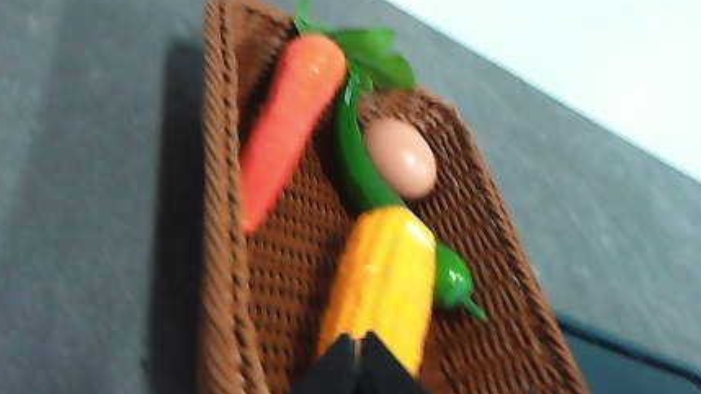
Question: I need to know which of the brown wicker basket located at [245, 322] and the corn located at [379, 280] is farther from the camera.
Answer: corn

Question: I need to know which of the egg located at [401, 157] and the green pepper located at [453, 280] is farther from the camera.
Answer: egg

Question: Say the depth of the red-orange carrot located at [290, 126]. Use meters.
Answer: 0.384

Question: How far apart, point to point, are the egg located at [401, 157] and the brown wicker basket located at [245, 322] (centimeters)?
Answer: 22.7

